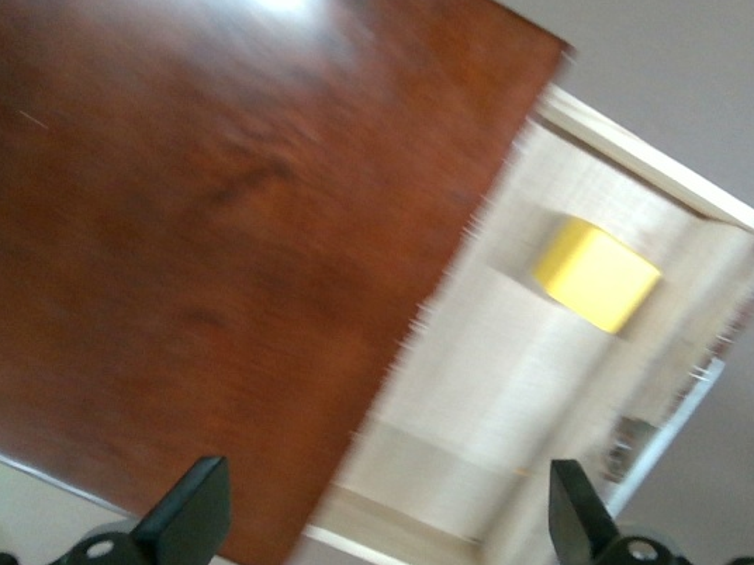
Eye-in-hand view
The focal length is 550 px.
Is the block at 598,274 less than 0.4 m from where the fingers end? yes
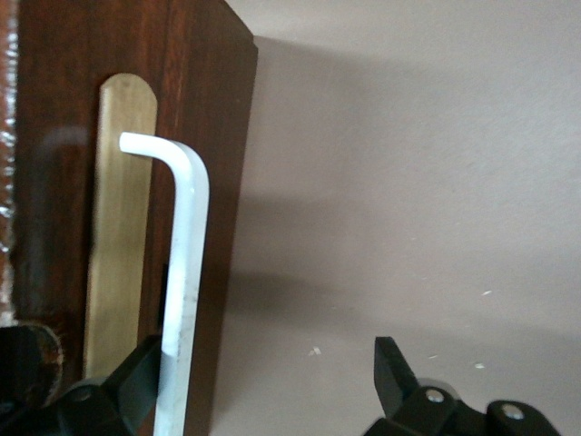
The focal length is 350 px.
Is the handle at 182,272 less than 0.09 m from where the fingers end? yes
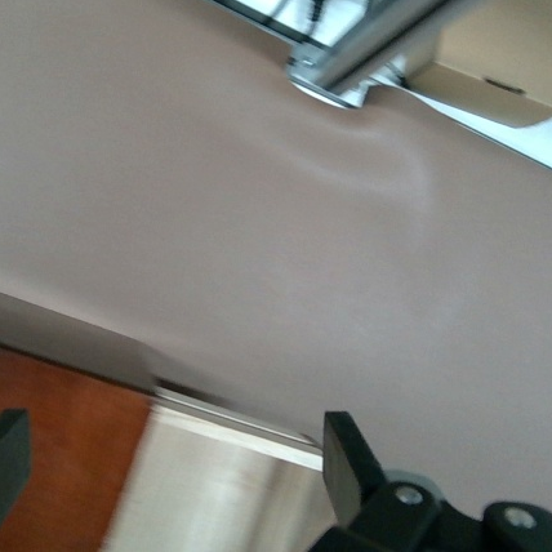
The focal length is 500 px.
Is the pale tray at 217,494 less than 0.2 m from where the fingers end? no
